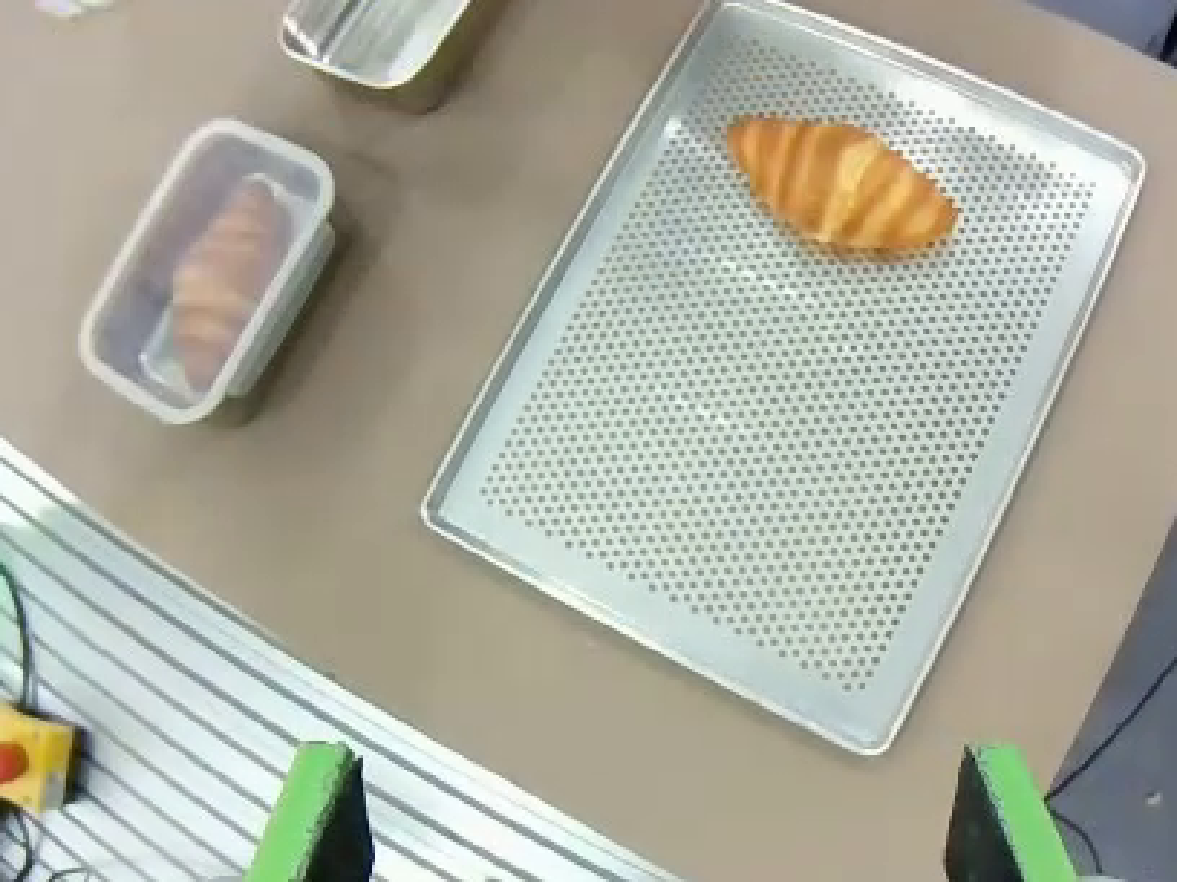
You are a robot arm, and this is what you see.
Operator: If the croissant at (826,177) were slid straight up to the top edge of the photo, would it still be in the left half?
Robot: No.
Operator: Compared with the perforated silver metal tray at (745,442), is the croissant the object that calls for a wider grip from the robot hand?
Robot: No.
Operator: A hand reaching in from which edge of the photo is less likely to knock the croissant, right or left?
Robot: Left.
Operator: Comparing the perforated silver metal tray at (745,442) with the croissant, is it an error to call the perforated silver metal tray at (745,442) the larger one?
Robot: No.
